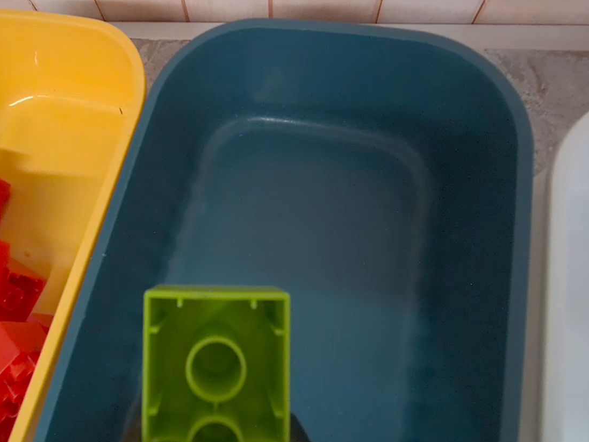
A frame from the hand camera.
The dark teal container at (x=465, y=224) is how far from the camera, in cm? About 20 centimetres.
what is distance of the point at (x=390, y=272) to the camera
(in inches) The depth is 8 inches.
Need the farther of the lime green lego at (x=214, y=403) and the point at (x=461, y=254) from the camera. The point at (x=461, y=254) is further away.
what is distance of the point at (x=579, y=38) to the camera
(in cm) Somewhere near 28 centimetres.
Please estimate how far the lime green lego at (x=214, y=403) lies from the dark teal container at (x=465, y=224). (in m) Estimated: 0.17 metres.
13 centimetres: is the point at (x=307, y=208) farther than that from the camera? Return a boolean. true
